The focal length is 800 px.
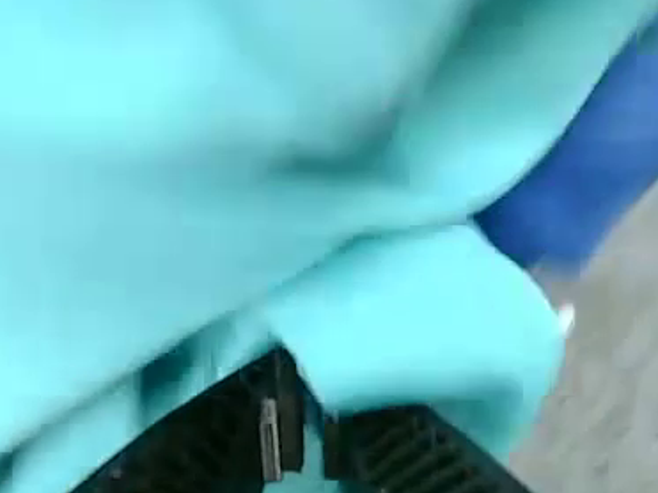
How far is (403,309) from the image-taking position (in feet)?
0.412

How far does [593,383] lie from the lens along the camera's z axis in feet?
0.611

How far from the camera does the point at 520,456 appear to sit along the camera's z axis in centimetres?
18.7

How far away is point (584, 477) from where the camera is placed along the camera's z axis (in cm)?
19.0

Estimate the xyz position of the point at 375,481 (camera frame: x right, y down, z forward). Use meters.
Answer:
(0.006, 0.029, 0.099)

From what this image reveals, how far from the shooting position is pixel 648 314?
0.185m

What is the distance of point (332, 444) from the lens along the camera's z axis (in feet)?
0.387

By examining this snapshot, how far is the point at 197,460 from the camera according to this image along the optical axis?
0.334ft

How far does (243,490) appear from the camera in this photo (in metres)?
0.108

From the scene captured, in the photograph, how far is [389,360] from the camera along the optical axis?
0.403 feet

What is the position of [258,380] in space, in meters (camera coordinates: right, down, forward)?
(-0.011, 0.020, 0.121)

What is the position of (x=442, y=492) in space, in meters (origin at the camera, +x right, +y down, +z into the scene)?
(0.013, 0.029, 0.096)
